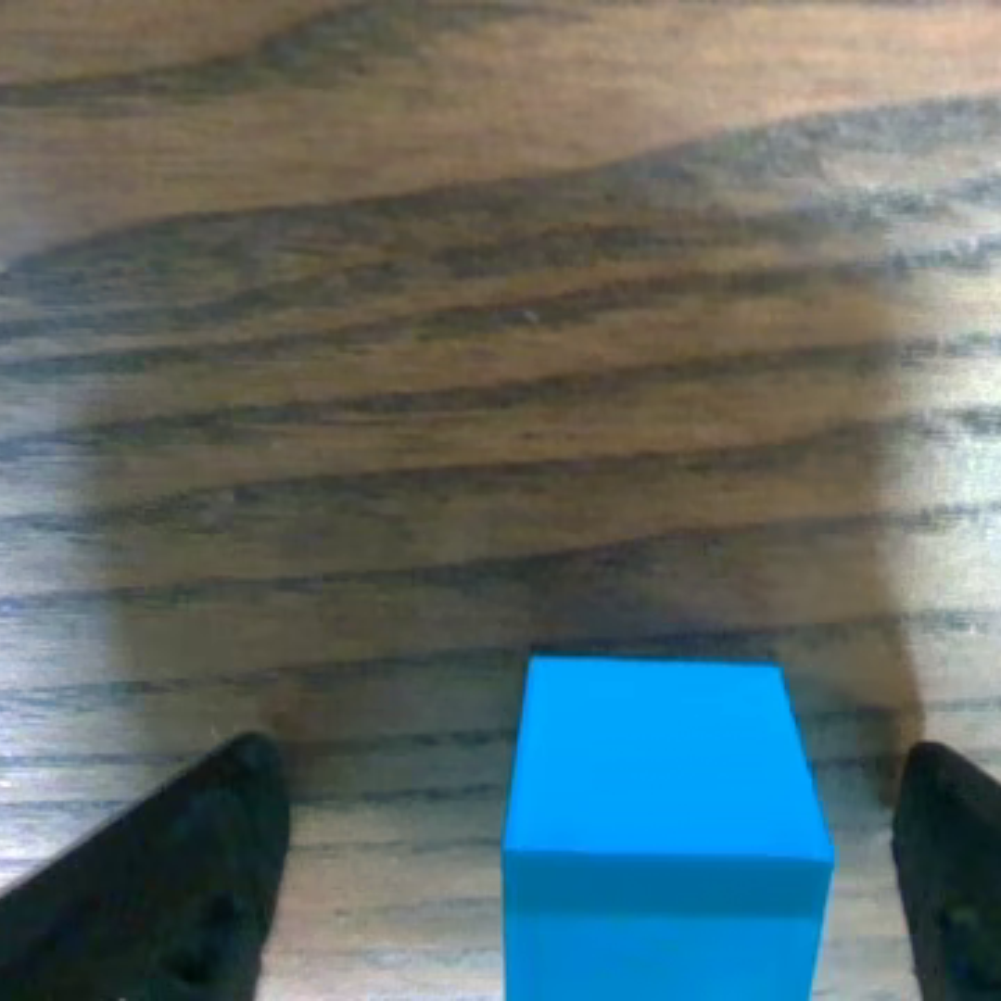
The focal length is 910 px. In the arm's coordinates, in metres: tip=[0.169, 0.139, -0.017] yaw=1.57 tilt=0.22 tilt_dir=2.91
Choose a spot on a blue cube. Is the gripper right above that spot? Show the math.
Blue cube: at (665, 743)
Spot straight below the gripper: (594, 779)
Gap right in the image ≈ 0.007 m
Gap up in the image ≈ 0.014 m
Image right, in the arm's axes = (cos(yaw), sin(yaw)) = (cos(1.57), sin(1.57)) = (0.001, 1.000)
Image up, in the arm's axes = (-sin(yaw), cos(yaw)) = (-1.000, 0.001)
Move = gap right * image right + gap up * image up = 0.007 * (0.001, 1.000) + 0.014 * (-1.000, 0.001) = (-0.014, 0.007) m
New position = tip + move = (0.169, 0.139) + (-0.014, 0.007) = (0.155, 0.146) m
Length of the move = sqrt((-0.014)^2 + 0.007^2) = 0.016 m
Lined up (within 0.02 m)? 0.016 < 0.02, so yes
